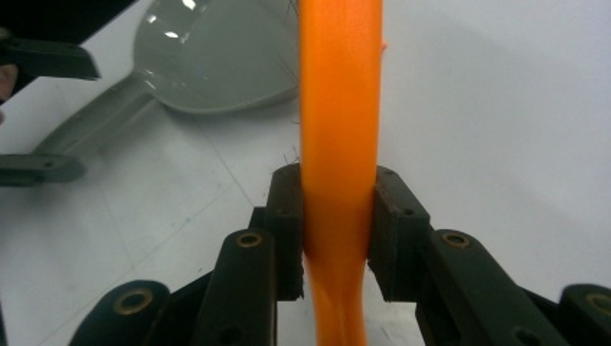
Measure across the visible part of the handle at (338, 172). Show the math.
Actual size ≈ 2.1 cm
Edges: (300, 173), (375, 172)
Size in pixels = √((375 − 300)² + (173 − 172)²) = 75 px
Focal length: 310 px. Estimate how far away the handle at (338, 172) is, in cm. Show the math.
Distance from the camera = focal length × actual size ÷ size in pixels = 310 × 2.1 ÷ 75 = 8.7 cm
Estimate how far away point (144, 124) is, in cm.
25.4
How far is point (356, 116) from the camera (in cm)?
8.4
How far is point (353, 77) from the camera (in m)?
0.082
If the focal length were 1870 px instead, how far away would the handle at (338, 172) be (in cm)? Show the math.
Distance from the camera = focal length × actual size ÷ size in pixels = 1870 × 2.1 ÷ 75 = 52.4 cm
